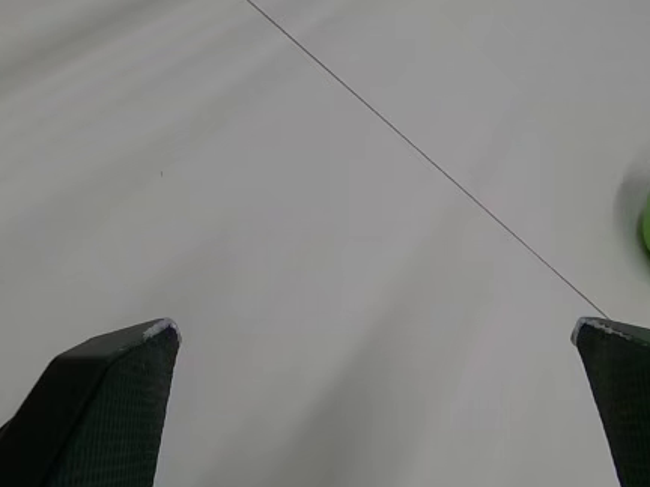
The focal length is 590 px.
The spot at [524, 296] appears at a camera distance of 232 mm.
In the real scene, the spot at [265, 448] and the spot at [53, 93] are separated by 131 mm, point to point.
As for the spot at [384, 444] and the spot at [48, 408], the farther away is the spot at [384, 444].
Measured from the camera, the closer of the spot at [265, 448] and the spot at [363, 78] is the spot at [265, 448].
